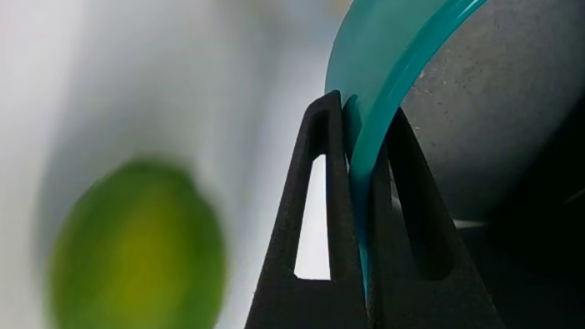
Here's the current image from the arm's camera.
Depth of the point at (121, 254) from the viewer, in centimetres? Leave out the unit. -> 20.0
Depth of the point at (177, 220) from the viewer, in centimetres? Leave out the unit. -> 21.3
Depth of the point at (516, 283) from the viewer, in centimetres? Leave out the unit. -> 13.5
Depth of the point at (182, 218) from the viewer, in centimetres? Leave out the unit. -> 21.5
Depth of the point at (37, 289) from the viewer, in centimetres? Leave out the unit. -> 24.0
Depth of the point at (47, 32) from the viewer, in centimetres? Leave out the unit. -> 22.9
